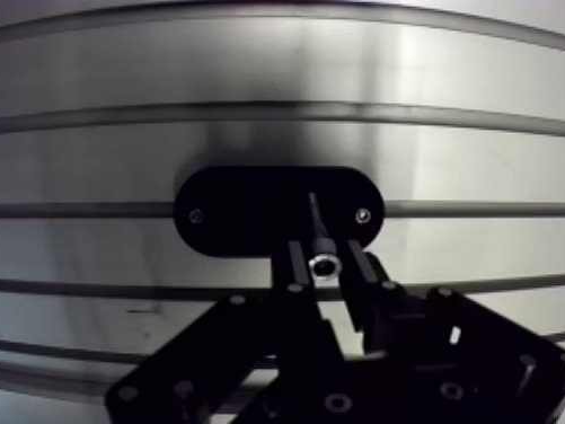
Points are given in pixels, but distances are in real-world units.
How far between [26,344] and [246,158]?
197mm

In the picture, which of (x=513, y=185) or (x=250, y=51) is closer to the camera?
(x=250, y=51)

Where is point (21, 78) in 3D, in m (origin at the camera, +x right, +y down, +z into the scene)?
(-0.133, -0.070, 0.187)

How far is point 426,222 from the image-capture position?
0.227m

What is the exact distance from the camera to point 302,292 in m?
0.135

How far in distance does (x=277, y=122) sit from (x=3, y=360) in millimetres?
251

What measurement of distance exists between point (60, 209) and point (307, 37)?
0.520ft

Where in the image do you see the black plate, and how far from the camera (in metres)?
(232, 214), 0.208 metres

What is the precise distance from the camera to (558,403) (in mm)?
93

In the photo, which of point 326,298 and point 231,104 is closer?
point 231,104

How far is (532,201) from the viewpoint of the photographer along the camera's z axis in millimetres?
227

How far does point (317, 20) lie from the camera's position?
0.189 m

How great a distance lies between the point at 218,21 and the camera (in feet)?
0.611

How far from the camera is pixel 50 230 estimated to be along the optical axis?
0.713 ft

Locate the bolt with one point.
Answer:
[320, 264]

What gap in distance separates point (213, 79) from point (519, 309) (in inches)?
9.27

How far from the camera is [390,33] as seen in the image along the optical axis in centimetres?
19.2

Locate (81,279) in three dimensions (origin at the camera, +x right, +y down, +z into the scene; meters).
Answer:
(-0.115, 0.039, 0.228)

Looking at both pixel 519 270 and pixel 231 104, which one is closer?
pixel 231 104
